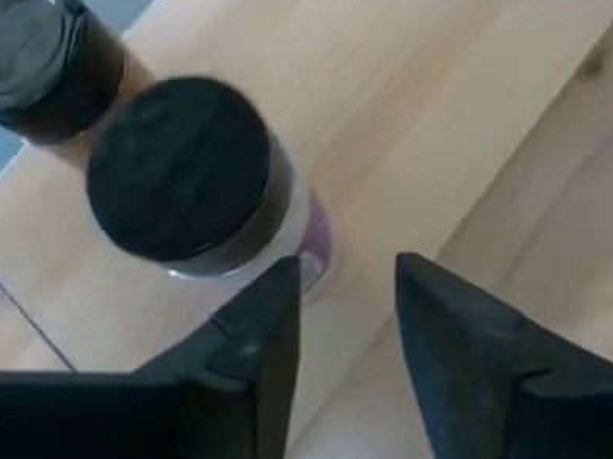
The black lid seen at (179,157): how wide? 4.2 cm
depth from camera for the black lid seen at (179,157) 11.1 cm
